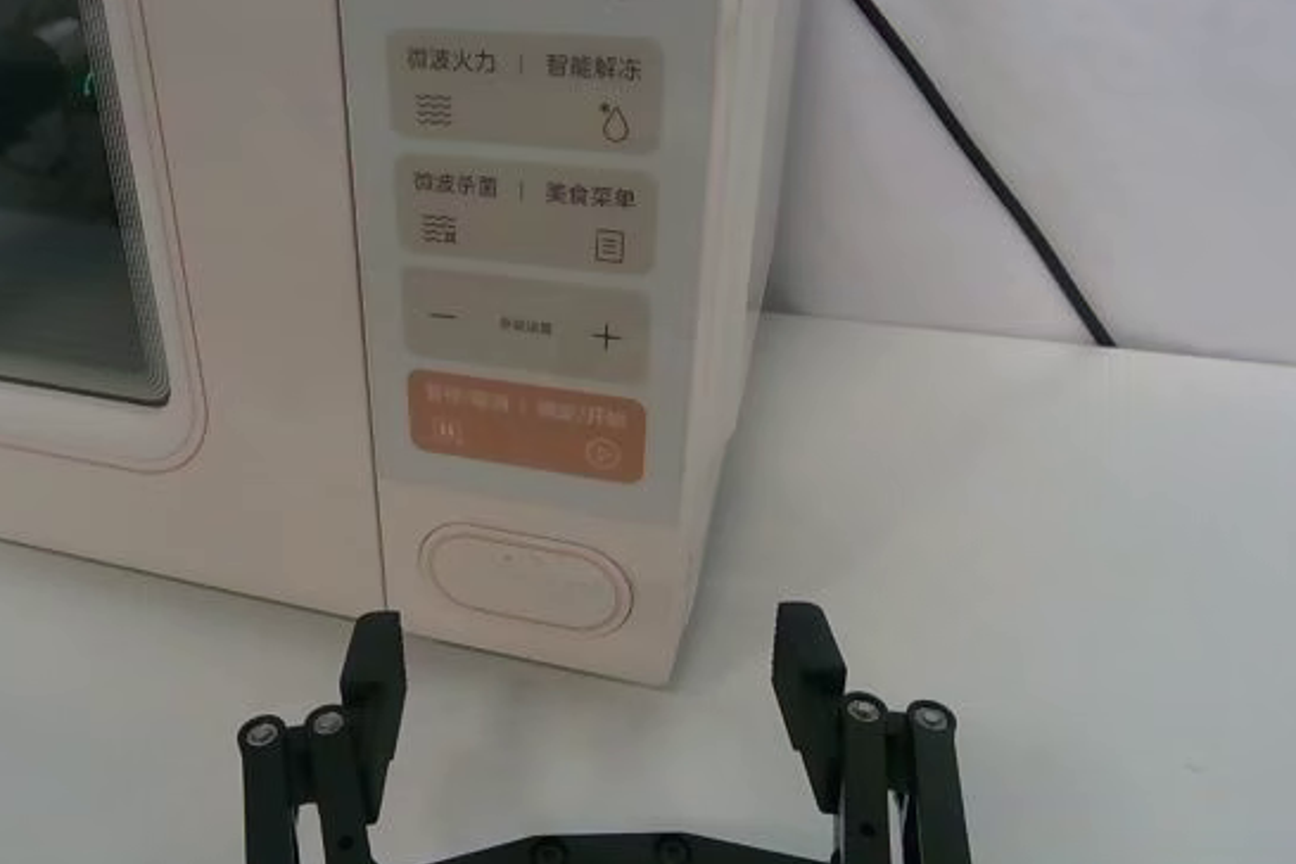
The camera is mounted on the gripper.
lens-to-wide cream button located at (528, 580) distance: 24.7 centimeters
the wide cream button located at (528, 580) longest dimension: 5.8 centimeters
